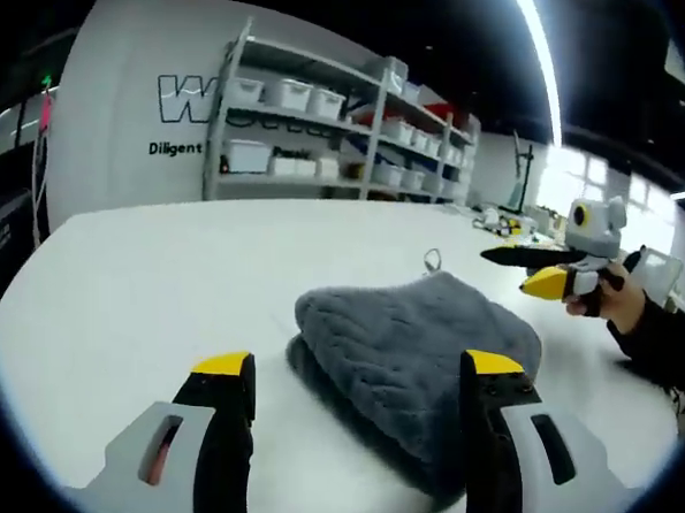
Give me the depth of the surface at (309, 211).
About 0.71 meters from the camera.
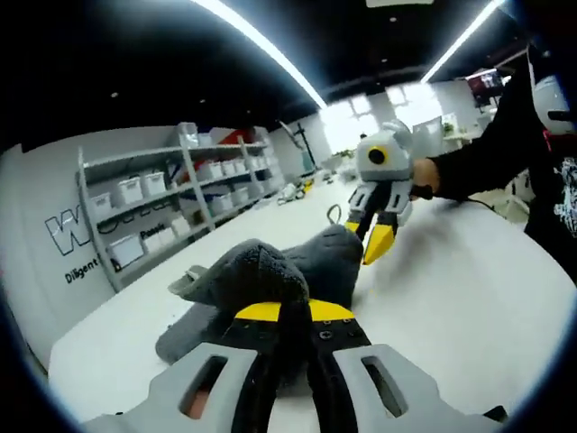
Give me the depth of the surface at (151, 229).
About 2.13 meters from the camera.
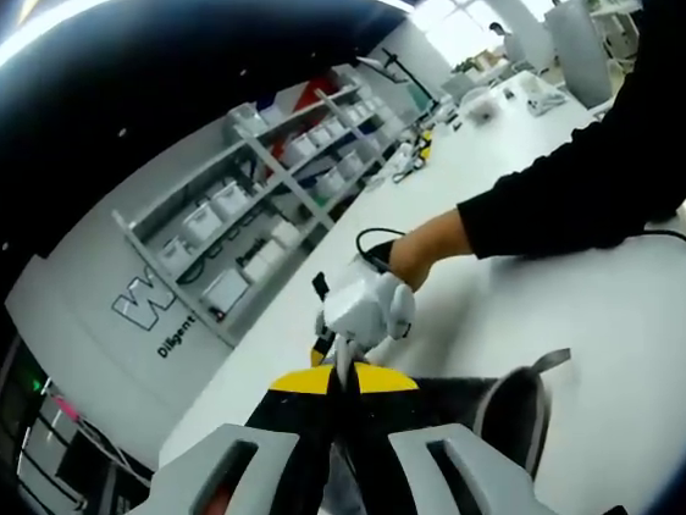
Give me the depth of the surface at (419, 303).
About 0.38 meters from the camera.
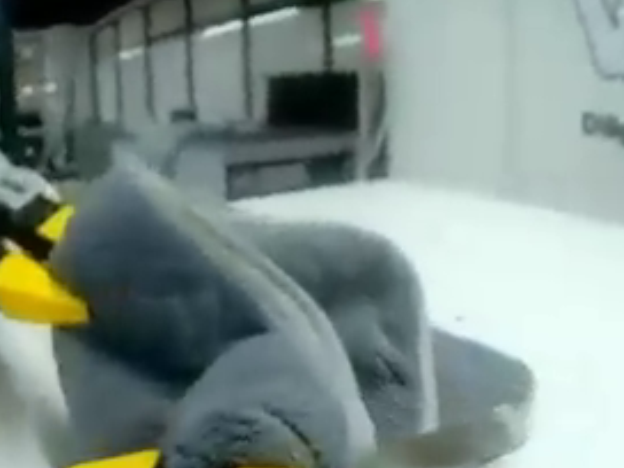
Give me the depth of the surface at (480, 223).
About 0.74 meters from the camera.
